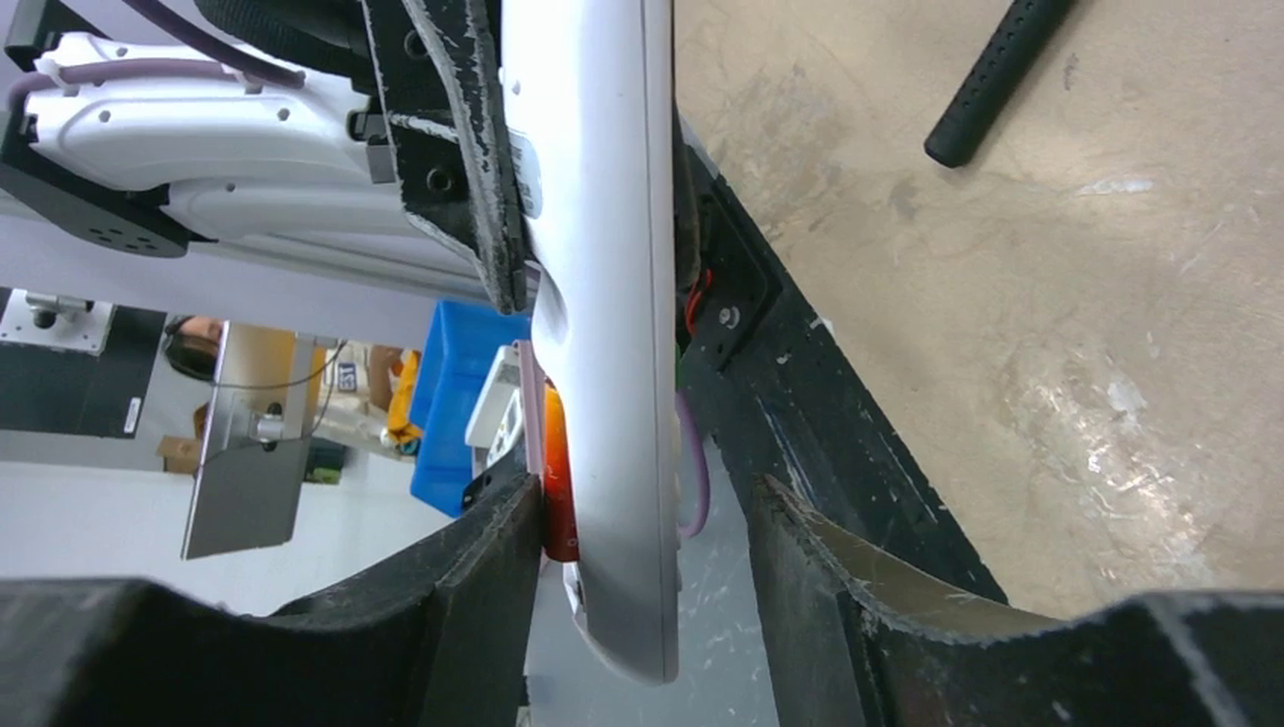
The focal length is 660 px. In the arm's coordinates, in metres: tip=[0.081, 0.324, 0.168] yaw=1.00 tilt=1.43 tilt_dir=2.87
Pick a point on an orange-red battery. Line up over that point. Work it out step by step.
Orange-red battery: at (559, 479)
Spot straight below the gripper: (1070, 540)
Gap right in the image ≈ 0.009 m (measured in the arm's xy plane; from this camera angle, the point appears left of the landing spot)
Gap up in the image ≈ -0.003 m
Image right, in the arm's axes = (cos(yaw), sin(yaw)) = (cos(1.00), sin(1.00)) = (0.540, 0.841)
Image up, in the arm's axes = (-sin(yaw), cos(yaw)) = (-0.841, 0.540)
Move = gap right × image right + gap up × image up = 0.009 × (0.540, 0.841) + (-0.003) × (-0.841, 0.540) = (0.007, 0.006) m
New position = tip + move = (0.081, 0.324) + (0.007, 0.006) = (0.088, 0.330) m
Distance to move = √(0.007² + 0.006²) = 0.009 m
Lined up to begin with (within 0.02 m)? 0.009 < 0.02, so yes
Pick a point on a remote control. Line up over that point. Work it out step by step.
Remote control: at (598, 227)
Spot straight below the gripper: (1070, 540)
Gap right in the image ≈ 0.059 m (measured in the arm's xy plane; from this camera angle, the point appears left of the landing spot)
Gap up in the image ≈ 0.020 m
Image right, in the arm's axes = (cos(yaw), sin(yaw)) = (cos(1.00), sin(1.00)) = (0.540, 0.841)
Image up, in the arm's axes = (-sin(yaw), cos(yaw)) = (-0.841, 0.540)
Move = gap right × image right + gap up × image up = 0.059 × (0.540, 0.841) + 0.020 × (-0.841, 0.540) = (0.015, 0.060) m
New position = tip + move = (0.081, 0.324) + (0.015, 0.060) = (0.096, 0.384) m
Distance to move = √(0.015² + 0.060²) = 0.062 m
Lined up to begin with (within 0.02 m)? 0.062 ≥ 0.02, so no
